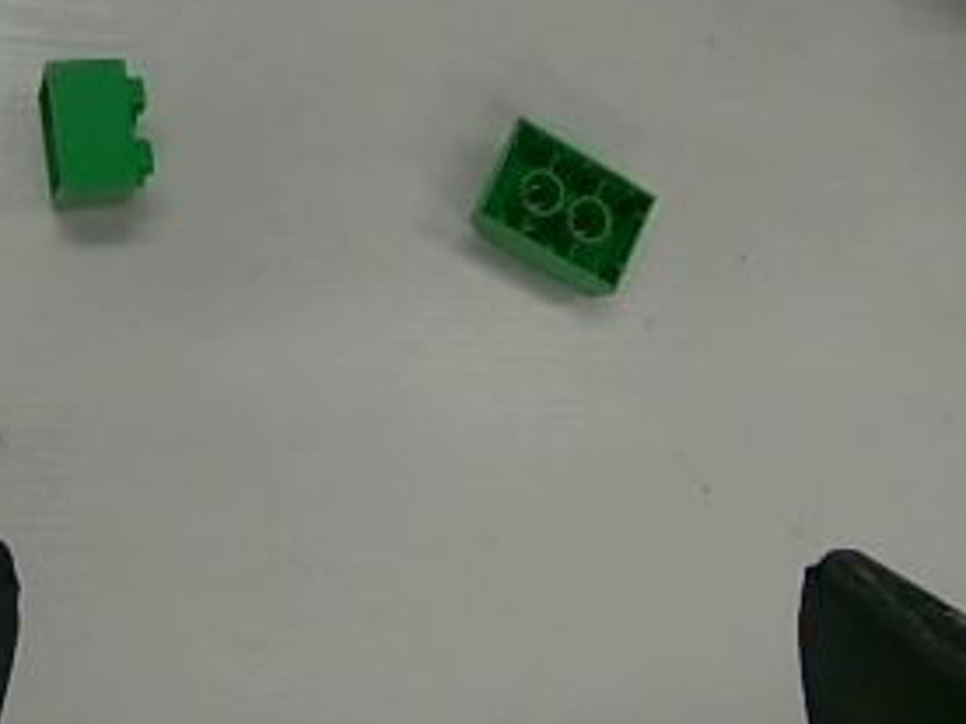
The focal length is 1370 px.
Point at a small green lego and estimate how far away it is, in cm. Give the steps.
Position in the image: (558, 211)
Opposite edges: (495, 174), (632, 252)
Apparent size = √((632 - 495)² + (252 - 174)²) = 158 px
Actual size ≈ 4.6 cm
Distance = focal length · actual size / apparent size = 1370 · 4.6 / 158 = 39.9 cm
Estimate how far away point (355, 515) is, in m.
0.382
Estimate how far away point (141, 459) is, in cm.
36.2
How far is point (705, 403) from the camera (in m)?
0.420
